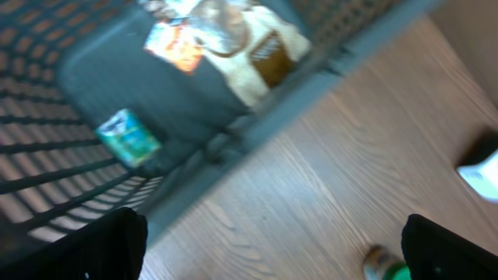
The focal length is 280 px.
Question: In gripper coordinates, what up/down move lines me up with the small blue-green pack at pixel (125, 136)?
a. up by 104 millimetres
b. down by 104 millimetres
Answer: b

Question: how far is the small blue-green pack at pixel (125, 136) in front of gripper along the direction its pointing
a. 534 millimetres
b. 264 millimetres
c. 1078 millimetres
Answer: b

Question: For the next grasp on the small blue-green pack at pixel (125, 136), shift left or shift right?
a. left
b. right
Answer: a

